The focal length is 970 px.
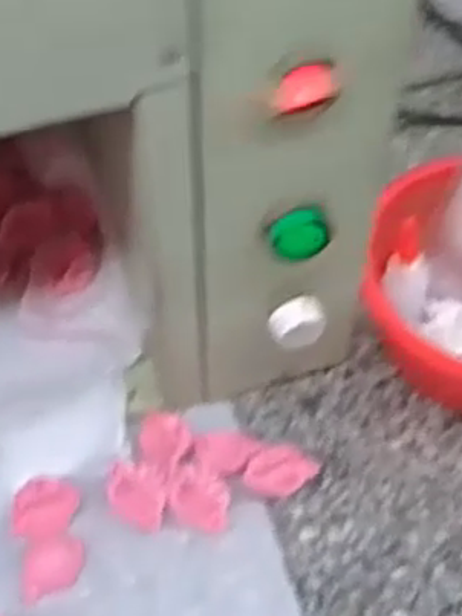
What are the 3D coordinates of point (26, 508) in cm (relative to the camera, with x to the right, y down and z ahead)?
(-10.3, 10.1, 48.6)

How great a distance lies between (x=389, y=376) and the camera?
1.818 feet

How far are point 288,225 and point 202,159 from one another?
5.6 cm

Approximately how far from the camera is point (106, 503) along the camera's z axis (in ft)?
1.61

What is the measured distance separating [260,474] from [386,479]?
66 millimetres

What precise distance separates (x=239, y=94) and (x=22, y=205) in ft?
0.75

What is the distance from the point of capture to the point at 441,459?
52.3 centimetres

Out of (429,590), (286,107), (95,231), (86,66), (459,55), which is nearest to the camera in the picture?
(86,66)

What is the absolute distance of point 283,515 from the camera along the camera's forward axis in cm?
49.9

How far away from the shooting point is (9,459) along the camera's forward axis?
51.3 cm

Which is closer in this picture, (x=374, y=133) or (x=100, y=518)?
(x=374, y=133)

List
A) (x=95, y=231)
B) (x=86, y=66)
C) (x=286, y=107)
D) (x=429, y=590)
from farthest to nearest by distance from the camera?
1. (x=95, y=231)
2. (x=429, y=590)
3. (x=286, y=107)
4. (x=86, y=66)

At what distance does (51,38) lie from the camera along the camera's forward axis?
12.35 inches

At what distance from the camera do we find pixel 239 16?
1.089 ft

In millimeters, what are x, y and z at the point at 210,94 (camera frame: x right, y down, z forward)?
(-8, -80, 358)

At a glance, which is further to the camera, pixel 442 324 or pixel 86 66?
pixel 442 324

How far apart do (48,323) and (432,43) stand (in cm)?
37.3

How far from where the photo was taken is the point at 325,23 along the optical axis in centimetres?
34.4

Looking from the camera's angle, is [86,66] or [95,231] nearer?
[86,66]

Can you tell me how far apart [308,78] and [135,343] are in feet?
0.70

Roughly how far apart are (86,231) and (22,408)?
4.20 inches

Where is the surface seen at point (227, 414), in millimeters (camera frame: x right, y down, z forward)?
(-2, 58, 530)

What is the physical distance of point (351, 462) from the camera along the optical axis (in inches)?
20.45
